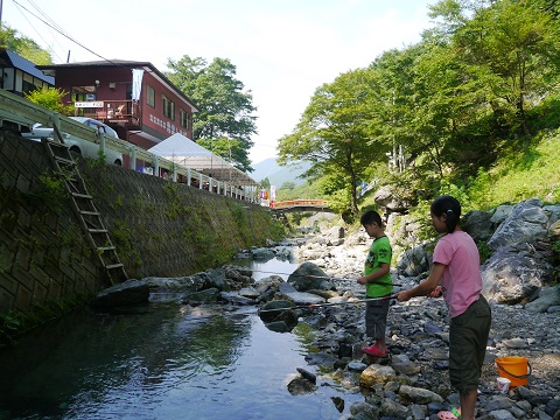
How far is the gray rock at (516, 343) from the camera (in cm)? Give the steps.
Edges: (502, 343), (527, 343)
Actual size ≈ 36.2 cm
Size in the image = 527 − 502 = 25 px
Focal length ≈ 400 px
Depth = focal length × actual size / size in the image = 400 × 36.2 / 25 = 579.2 cm
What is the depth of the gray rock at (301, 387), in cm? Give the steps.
Edges: (287, 388), (315, 386)
Actual size ≈ 35.9 cm
Size in the image = √((315 − 287)² + (388 − 386)²) = 28 px
Depth = focal length × actual size / size in the image = 400 × 35.9 / 28 = 512.9 cm
